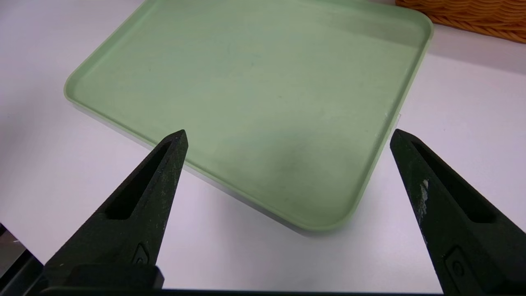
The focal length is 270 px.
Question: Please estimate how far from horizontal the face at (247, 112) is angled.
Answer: about 1°

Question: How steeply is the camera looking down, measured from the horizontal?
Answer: about 61°

